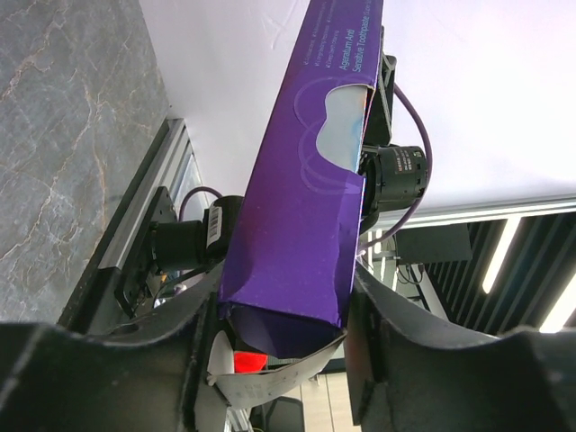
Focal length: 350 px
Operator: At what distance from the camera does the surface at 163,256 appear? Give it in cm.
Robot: 42.5 cm.
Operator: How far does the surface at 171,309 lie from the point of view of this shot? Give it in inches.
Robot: 3.5 in.
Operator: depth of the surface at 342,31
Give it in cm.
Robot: 15.1 cm.
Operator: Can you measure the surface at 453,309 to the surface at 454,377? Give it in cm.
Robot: 497.7 cm.
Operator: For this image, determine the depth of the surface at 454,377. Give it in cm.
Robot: 4.5 cm.
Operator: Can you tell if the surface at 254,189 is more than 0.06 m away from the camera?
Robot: Yep.
